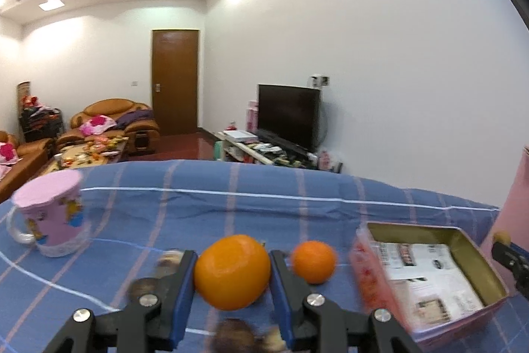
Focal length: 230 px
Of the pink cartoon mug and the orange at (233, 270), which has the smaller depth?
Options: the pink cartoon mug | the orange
the orange
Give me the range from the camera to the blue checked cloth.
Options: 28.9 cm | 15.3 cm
28.9 cm
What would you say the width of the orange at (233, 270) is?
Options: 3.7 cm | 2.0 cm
3.7 cm
